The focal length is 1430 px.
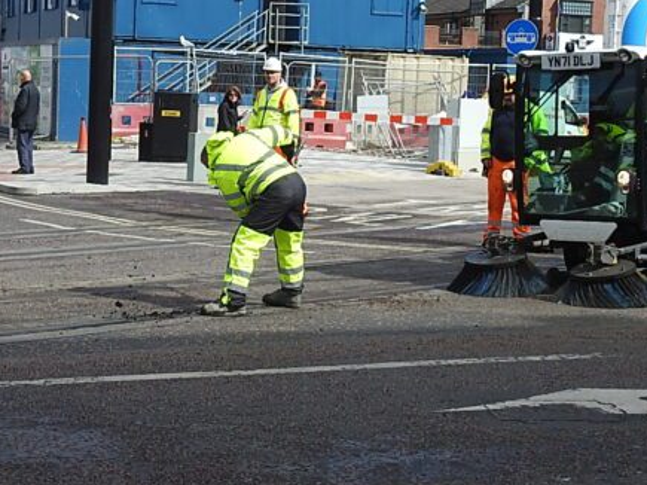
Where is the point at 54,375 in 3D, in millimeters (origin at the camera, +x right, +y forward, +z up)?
(-1487, 7815, -737)

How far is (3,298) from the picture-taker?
10858mm

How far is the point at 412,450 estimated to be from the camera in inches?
254

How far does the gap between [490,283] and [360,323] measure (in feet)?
6.55

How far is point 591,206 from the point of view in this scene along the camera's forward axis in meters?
12.5

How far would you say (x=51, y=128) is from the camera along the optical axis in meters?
34.7

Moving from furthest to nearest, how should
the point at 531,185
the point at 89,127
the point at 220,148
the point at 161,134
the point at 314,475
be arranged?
the point at 161,134
the point at 89,127
the point at 531,185
the point at 220,148
the point at 314,475

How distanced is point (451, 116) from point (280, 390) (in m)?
26.0

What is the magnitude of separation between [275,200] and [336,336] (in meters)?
1.21

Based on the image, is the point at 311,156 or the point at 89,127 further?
the point at 311,156

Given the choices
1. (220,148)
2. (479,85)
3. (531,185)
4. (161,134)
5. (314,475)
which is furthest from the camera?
(479,85)

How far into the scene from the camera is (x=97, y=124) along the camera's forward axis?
70.0 feet

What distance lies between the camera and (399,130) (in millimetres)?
32873

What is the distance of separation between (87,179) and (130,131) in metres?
11.8

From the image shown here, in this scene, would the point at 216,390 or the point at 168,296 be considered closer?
the point at 216,390

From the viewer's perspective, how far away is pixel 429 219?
1890 centimetres

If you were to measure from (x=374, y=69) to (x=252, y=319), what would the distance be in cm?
3260

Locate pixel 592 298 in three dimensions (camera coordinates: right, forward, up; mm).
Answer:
(2099, 11411, -434)

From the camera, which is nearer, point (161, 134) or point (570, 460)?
point (570, 460)

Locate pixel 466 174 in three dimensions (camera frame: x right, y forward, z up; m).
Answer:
(2.66, 27.07, 1.27)

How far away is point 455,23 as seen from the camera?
7941 centimetres

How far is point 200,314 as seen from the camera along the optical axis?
10.3m

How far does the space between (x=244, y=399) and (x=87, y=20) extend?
34.0 meters
